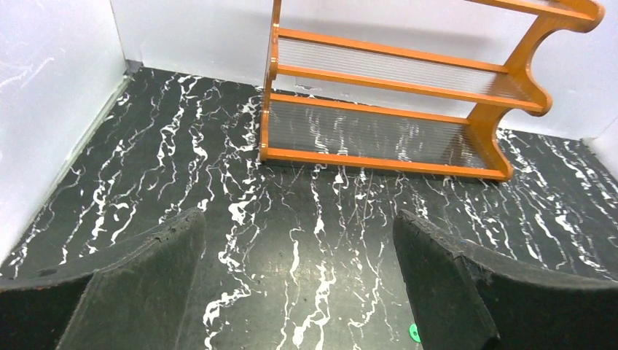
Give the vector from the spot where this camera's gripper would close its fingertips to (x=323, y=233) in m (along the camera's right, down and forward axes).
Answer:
(0.032, 0.065, 0.324)

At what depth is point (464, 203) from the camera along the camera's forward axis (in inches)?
22.57

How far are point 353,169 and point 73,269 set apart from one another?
523 mm

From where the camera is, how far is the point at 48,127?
451mm

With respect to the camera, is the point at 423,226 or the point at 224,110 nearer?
the point at 423,226

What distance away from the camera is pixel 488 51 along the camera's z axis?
66.6 cm

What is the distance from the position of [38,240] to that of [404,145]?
62.1 cm

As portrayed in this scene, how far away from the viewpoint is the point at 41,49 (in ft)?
1.405

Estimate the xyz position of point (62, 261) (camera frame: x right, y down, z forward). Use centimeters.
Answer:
(-29.1, 10.0, 37.5)

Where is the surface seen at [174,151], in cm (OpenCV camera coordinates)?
(-21.6, -4.5, 52.7)

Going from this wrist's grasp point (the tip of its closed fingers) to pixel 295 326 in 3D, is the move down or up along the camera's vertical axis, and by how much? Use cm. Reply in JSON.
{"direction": "down", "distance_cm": 16.0}

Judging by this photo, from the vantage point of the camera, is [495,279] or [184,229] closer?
[495,279]

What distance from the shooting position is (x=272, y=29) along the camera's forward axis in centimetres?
49.8

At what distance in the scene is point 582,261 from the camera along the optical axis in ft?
1.744

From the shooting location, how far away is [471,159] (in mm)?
667

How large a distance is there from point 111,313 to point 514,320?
92mm

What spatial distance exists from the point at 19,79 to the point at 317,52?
0.418 m

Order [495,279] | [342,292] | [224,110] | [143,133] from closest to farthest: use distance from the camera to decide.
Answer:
[495,279]
[342,292]
[143,133]
[224,110]

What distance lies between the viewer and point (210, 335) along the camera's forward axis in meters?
0.353

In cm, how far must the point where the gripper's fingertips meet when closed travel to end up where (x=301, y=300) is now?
28.5

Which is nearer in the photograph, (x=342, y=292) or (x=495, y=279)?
(x=495, y=279)

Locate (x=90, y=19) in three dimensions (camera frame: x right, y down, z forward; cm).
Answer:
(-36.5, -27.2, 53.2)

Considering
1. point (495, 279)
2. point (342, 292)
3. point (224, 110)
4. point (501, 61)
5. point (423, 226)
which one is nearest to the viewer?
point (495, 279)

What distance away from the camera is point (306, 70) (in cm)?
47.1

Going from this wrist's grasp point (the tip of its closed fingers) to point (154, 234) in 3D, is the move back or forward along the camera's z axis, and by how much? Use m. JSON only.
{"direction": "back", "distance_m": 0.042}

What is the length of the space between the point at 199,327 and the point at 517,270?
35.9cm

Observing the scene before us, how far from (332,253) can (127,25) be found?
60.1 cm
